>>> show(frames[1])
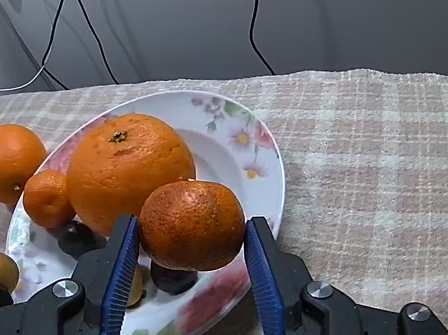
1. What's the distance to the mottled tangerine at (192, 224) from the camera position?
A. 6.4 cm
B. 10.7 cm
B.
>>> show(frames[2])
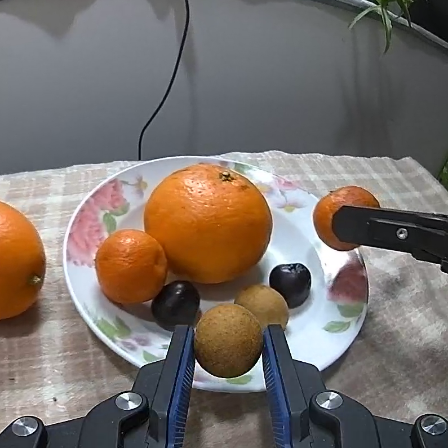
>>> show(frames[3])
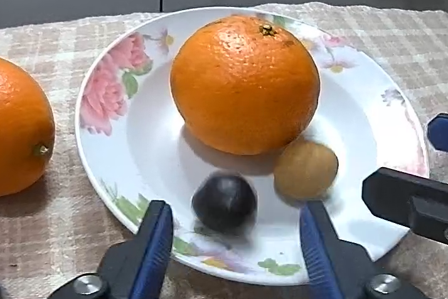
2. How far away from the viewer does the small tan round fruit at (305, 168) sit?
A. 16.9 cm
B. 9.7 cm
A.
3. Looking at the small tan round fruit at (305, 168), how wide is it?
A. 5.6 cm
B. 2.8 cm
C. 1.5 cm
B.
